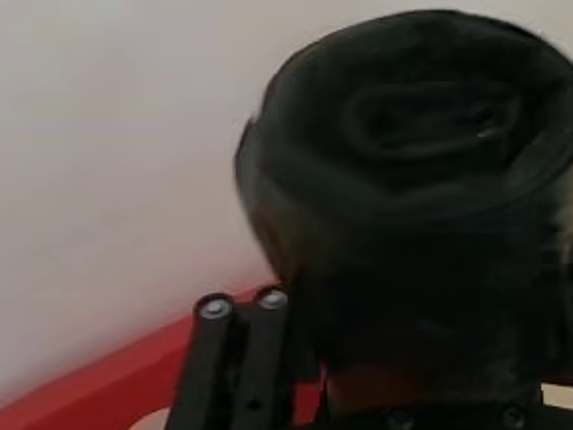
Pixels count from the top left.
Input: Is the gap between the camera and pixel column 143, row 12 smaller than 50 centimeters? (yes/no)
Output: yes
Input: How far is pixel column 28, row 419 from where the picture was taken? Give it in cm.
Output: 34.6 centimeters
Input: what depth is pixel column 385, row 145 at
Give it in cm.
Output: 11.3 centimeters
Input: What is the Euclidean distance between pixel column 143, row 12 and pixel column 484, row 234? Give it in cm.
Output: 21.0 centimeters
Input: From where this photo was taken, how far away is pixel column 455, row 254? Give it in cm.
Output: 11.6 centimeters
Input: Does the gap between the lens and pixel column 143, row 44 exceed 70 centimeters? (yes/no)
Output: no
